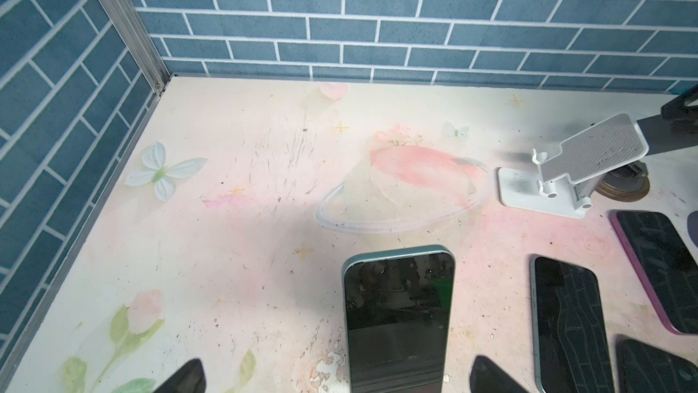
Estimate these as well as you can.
If the robot moves its gripper to the right, does the gripper move toward the dark phone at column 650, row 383? yep
Left or right in the image: which way should the white plastic folding phone stand at column 610, row 153 be moved to line up with the gripper? left
Hey, in this wrist-cam shot, is the white plastic folding phone stand at column 610, row 153 down or up from the dark phone? up
